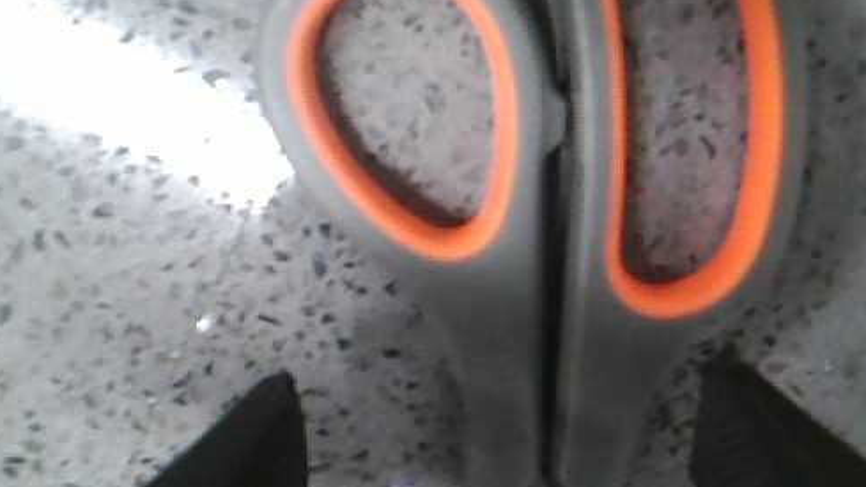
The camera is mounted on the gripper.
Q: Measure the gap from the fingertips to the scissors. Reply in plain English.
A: Right now, the scissors is 1.9 cm from the gripper tips.
